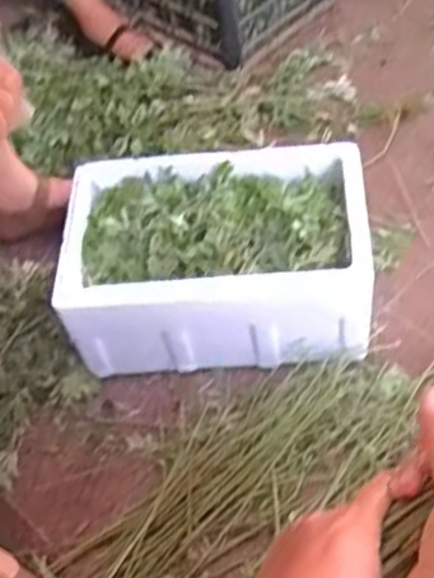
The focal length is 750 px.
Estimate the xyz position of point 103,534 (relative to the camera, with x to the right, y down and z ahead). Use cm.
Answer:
(-14.2, 30.6, 91.6)

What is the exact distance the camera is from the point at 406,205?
1.211 m

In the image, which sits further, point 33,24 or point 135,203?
point 33,24

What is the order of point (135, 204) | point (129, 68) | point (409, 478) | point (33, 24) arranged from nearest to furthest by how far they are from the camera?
point (409, 478) < point (135, 204) < point (129, 68) < point (33, 24)

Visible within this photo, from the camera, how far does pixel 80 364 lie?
109.1cm

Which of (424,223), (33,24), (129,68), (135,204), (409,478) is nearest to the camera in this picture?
(409,478)

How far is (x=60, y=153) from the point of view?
128.9 centimetres

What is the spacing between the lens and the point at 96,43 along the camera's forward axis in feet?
4.940

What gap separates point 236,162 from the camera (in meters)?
1.074

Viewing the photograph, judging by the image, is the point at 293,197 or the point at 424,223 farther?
the point at 424,223

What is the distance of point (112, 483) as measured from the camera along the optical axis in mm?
962

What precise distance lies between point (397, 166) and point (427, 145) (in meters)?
0.065

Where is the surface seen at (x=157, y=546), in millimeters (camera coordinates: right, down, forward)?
(-73, 314, 887)

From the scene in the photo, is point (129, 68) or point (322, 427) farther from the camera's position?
point (129, 68)

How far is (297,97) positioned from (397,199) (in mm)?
292

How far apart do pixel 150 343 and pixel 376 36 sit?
81.3 centimetres

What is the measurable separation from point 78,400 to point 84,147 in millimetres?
454

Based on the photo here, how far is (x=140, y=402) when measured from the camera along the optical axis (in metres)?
1.038

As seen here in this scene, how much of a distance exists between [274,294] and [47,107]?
1.925ft

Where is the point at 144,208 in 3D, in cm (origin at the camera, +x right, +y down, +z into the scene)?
(-9.6, -10.5, 105.0)

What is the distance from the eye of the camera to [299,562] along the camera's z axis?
0.360 meters

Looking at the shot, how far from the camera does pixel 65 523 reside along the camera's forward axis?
943mm

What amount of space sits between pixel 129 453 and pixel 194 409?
0.103 m
